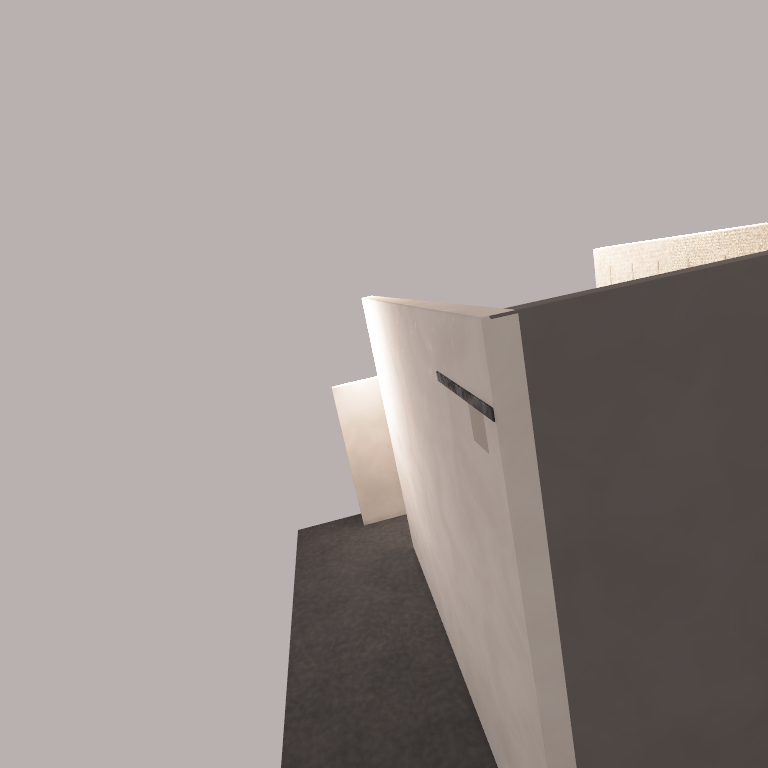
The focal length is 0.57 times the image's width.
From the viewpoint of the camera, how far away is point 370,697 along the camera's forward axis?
289.6 centimetres

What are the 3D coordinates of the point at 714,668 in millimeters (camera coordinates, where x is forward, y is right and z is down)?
(1409, 1044, 899)

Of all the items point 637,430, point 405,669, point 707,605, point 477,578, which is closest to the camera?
point 637,430

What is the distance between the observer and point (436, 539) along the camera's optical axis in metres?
2.670

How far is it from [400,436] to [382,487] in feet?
5.752

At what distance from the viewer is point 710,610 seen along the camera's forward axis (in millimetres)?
1357

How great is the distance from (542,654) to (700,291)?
108.9 centimetres

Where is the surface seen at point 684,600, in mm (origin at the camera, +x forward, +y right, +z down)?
(1334, 898, 647)

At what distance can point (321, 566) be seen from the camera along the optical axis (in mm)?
4369

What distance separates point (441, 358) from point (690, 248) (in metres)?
2.522

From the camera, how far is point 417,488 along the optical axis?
9.874ft

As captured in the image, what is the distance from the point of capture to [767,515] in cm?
131.5

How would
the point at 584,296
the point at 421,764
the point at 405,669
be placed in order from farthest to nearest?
the point at 405,669, the point at 421,764, the point at 584,296

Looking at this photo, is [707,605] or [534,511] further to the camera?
[707,605]

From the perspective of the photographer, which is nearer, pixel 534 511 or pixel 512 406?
pixel 512 406

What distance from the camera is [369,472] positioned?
482.2 centimetres

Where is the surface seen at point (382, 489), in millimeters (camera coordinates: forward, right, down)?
(4885, -16, 1155)

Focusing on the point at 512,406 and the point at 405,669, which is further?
the point at 405,669

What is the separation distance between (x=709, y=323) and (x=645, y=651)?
98.8cm

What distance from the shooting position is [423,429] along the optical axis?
2.231m

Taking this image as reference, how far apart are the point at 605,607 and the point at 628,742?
1.721ft

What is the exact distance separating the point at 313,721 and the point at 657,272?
12.831ft

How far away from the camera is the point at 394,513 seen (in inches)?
195.51
